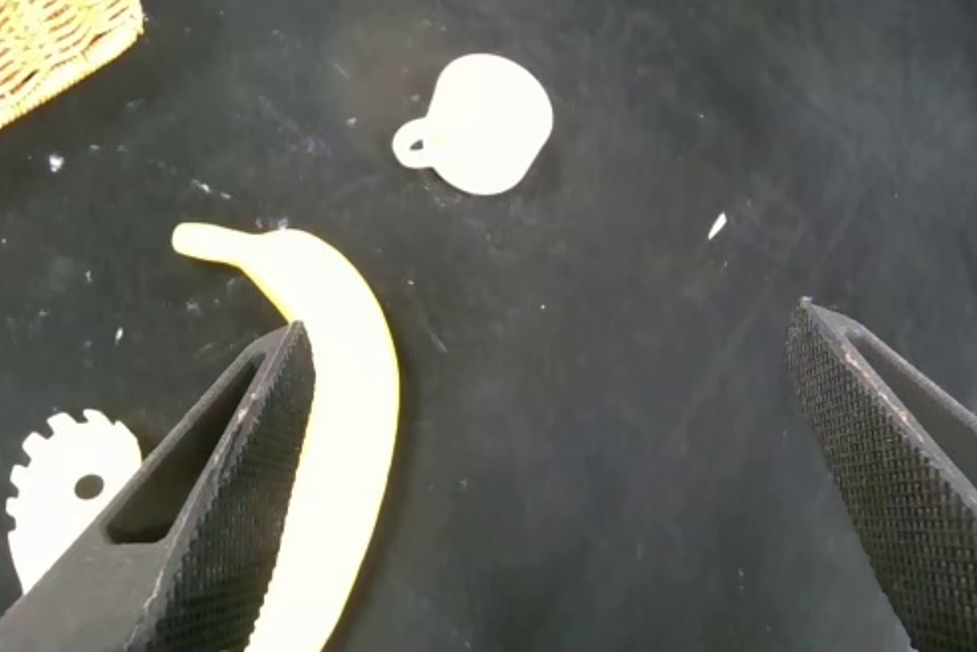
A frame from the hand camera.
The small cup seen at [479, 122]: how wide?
55 mm
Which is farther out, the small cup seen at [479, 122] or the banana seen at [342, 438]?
the small cup
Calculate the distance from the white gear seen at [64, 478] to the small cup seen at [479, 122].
215 mm
